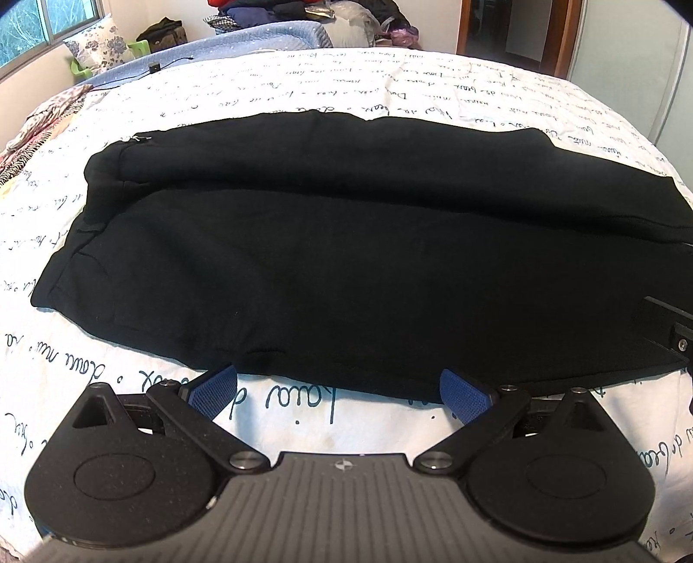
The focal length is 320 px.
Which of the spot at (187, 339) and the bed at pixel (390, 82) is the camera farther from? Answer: The bed at pixel (390, 82)
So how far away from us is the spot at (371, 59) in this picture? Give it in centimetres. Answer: 34.8 cm
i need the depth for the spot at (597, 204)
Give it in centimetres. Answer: 17.7 cm
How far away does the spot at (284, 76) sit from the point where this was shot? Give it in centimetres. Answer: 31.1 cm
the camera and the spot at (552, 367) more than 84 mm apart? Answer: Yes
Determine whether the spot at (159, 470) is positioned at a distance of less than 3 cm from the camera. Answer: No
